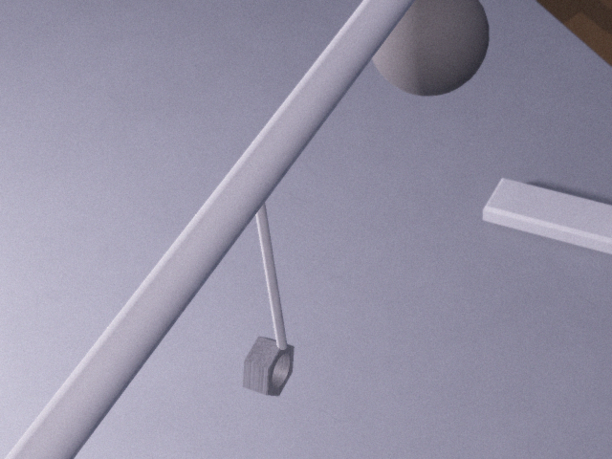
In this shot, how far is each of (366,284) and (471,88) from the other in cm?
18.6

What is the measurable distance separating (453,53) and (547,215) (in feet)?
1.318

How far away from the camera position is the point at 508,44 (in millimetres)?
1008

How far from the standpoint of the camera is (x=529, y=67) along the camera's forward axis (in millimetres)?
988

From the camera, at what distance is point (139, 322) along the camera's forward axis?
365mm

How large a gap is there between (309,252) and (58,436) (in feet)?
1.784

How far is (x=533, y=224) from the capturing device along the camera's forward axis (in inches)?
34.15

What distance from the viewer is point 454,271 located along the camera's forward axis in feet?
2.819

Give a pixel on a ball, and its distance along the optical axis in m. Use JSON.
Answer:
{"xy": [435, 47], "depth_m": 0.477}

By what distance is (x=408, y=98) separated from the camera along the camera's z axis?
3.205 feet

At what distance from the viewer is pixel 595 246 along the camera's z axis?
2.808 ft

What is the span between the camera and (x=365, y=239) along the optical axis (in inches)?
34.85

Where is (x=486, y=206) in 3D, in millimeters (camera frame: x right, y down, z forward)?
(105, -14, 880)

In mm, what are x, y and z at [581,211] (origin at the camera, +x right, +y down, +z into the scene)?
(158, -10, 867)

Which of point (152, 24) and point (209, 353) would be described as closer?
point (209, 353)

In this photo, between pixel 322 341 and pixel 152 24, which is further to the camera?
pixel 152 24

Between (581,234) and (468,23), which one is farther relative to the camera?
(581,234)

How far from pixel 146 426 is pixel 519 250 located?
9.29 inches
